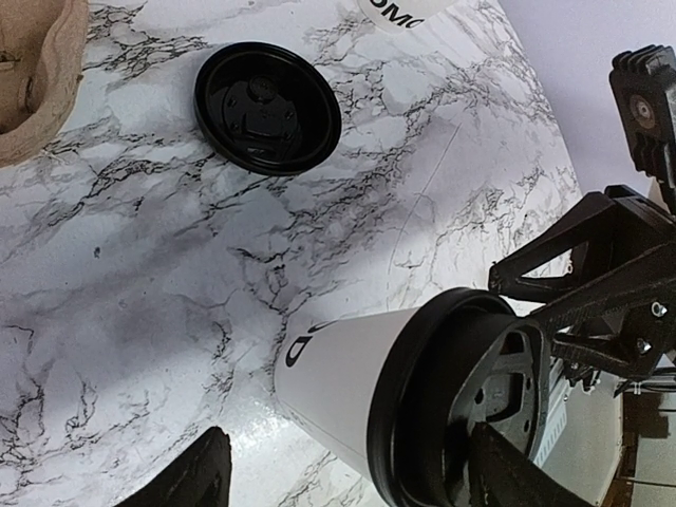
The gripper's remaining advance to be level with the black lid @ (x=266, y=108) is 16 centimeters.
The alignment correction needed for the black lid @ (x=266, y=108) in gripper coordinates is 5 centimeters to the left and 9 centimeters up.
